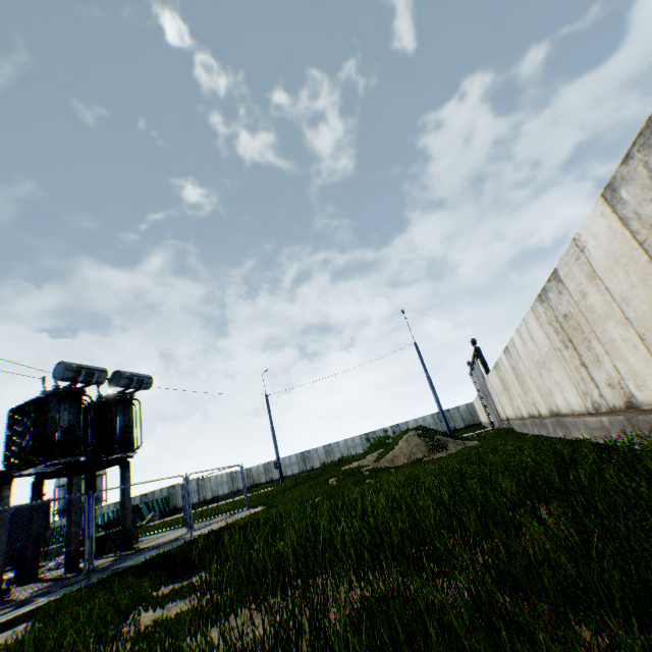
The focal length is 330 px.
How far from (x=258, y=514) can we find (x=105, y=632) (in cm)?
903

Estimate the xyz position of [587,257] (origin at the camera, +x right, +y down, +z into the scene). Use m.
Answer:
(4.33, -1.14, 5.41)

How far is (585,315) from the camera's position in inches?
244

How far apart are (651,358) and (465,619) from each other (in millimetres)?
4752

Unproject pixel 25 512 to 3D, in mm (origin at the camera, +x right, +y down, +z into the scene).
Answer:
(-28932, 18027, 31438)

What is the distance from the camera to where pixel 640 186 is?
3826 mm

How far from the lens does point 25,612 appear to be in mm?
6980

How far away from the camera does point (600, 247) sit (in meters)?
4.96

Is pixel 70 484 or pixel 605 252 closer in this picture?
pixel 605 252

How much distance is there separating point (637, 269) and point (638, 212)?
829 millimetres

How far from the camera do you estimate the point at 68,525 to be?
1201cm

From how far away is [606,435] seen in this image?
723 centimetres

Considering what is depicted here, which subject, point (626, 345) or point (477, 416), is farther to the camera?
point (477, 416)

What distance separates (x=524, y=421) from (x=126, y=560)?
16.8m

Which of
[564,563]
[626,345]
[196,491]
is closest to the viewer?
[564,563]

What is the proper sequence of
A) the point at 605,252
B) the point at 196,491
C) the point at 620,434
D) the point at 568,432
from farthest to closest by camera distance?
the point at 196,491, the point at 568,432, the point at 620,434, the point at 605,252

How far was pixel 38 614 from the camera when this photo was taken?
6379 mm

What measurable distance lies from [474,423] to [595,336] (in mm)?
42631

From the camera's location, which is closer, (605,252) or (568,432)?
(605,252)

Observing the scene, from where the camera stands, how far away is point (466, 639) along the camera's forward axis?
6.31 feet

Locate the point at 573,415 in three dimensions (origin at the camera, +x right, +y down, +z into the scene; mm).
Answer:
(6749, 2435, 8906)

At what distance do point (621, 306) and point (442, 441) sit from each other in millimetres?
15665

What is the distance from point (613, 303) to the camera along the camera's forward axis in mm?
5188
